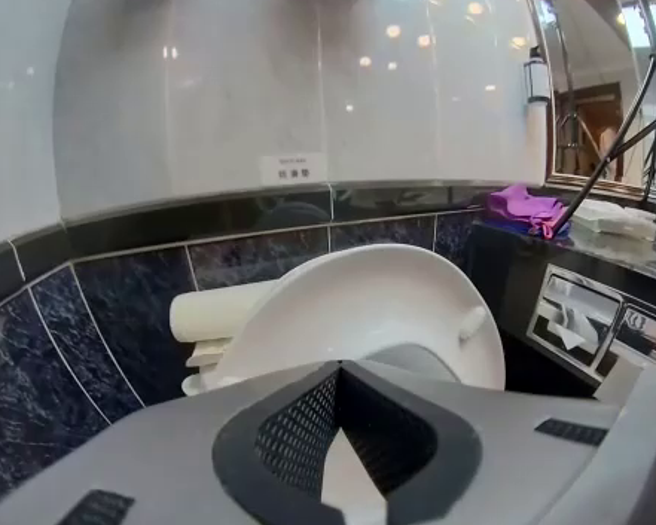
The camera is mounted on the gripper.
The distance between the lens and the spot at pixel (287, 253) is 0.369 meters.
The spot at pixel (133, 180) lies at roughly 0.265 meters from the camera.
Between the spot at pixel (466, 170) and the spot at pixel (332, 137), the one closer to the camera is the spot at pixel (332, 137).
Of the spot at pixel (308, 128) and the spot at pixel (335, 396), the more distant from the viewpoint is the spot at pixel (308, 128).
The depth of the spot at pixel (259, 78) is 0.264 meters.
The actual distance between the spot at pixel (133, 180) and the spot at pixel (335, 396) is close to 0.384 meters.
